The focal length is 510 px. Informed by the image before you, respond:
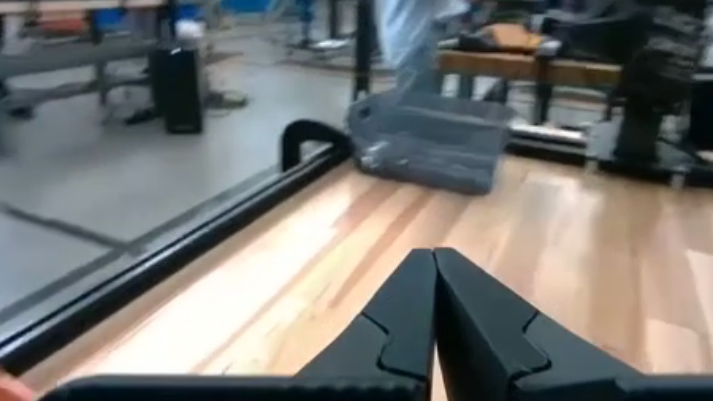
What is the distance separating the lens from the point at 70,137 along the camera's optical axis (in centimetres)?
350.2

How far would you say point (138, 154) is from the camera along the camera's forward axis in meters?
3.214

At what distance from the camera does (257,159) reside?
320.1 centimetres

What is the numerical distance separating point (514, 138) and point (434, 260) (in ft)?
2.321

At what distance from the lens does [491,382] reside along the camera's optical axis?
0.219 ft

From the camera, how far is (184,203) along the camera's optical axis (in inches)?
101.63

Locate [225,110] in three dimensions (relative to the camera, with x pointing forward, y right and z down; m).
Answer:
(4.164, -1.039, -0.725)

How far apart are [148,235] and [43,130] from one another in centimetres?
188.8

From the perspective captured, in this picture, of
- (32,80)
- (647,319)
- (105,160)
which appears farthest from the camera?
(32,80)

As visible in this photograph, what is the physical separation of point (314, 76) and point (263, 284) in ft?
16.315

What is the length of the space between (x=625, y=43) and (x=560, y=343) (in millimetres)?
520

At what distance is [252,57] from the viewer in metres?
5.657

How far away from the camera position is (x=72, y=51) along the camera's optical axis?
3443 mm

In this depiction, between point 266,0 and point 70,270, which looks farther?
point 266,0

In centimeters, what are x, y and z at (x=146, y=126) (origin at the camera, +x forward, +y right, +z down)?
(376.2, -149.9, -53.7)

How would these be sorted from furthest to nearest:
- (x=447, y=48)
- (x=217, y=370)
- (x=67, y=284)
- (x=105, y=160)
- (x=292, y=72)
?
(x=292, y=72), (x=105, y=160), (x=67, y=284), (x=447, y=48), (x=217, y=370)

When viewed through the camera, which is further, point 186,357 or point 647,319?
point 647,319

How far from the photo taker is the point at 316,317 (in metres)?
0.386

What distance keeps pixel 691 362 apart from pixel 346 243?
29.2cm

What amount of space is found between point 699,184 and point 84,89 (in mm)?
4125

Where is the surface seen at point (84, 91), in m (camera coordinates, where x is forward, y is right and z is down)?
(3.868, -1.993, -0.807)

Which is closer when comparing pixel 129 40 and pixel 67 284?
pixel 67 284

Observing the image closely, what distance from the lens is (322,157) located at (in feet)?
2.157
